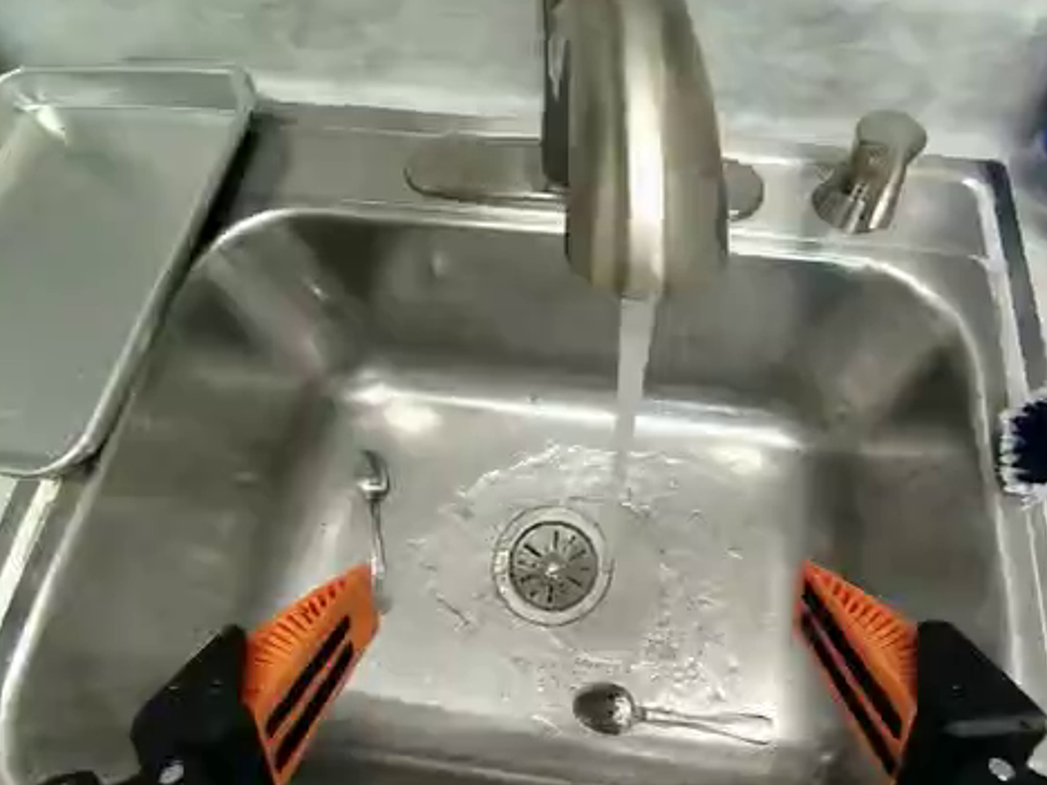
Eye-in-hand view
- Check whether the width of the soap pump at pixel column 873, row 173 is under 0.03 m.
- no
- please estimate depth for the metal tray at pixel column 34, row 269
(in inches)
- 14.7 in
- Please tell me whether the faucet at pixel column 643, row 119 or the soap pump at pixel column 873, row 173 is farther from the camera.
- the soap pump
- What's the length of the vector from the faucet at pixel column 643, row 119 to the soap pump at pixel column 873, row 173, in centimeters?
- 27.0 cm
